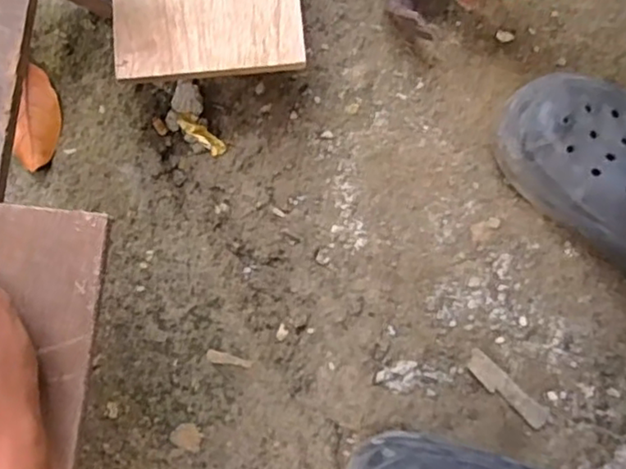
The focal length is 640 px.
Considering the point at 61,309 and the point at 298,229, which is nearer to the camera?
the point at 61,309

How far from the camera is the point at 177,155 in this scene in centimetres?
58.6

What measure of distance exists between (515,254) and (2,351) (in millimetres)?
436

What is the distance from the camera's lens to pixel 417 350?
58.4cm

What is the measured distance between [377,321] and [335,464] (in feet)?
0.394

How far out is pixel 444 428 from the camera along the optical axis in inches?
22.55

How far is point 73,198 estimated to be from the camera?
551mm

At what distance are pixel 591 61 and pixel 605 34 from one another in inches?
1.24

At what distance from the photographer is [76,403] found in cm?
34.7

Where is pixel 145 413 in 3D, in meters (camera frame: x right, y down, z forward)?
(-0.141, 0.146, 0.544)

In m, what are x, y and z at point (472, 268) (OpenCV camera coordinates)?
(0.136, 0.026, 0.588)

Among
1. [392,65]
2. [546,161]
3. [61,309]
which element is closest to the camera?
[61,309]

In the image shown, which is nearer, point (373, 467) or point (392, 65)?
point (373, 467)

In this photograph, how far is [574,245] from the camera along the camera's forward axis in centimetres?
59.3

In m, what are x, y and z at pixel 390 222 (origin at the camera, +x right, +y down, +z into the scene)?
(0.066, -0.013, 0.584)

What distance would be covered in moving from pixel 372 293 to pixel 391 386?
0.079m

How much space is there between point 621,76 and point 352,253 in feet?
0.986

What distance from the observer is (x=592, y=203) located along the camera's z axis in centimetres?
53.8

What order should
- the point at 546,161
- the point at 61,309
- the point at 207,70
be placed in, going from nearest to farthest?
the point at 61,309 < the point at 207,70 < the point at 546,161

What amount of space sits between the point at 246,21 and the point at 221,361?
28.2cm

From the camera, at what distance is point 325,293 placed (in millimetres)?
575

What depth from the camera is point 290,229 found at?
1.895 feet

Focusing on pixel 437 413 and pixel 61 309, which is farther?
pixel 437 413
